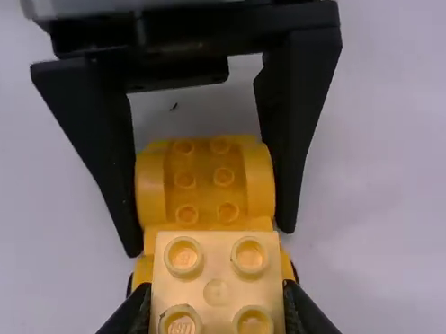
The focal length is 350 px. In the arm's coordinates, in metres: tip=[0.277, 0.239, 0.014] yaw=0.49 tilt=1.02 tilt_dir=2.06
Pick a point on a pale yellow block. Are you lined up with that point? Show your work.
Pale yellow block: at (216, 316)
Where the gripper would land if lowered vertically: (219, 302)
Gap right in the image ≈ -0.001 m
Gap up in the image ≈ -0.006 m
Image right, in the arm's axes = (cos(yaw), sin(yaw)) = (cos(0.49), sin(0.49)) = (0.882, 0.471)
Image up, in the arm's axes = (-sin(yaw), cos(yaw)) = (-0.471, 0.882)
Move = gap right × image right + gap up × image up = -0.001 × (0.882, 0.471) + (-0.006) × (-0.471, 0.882) = (0.002, -0.006) m
New position = tip + move = (0.277, 0.239) + (0.002, -0.006) = (0.279, 0.233) m
Distance to move = √(0.002² + (-0.006)²) = 0.006 m
Lined up (within 0.02 m)? 0.006 < 0.02, so yes
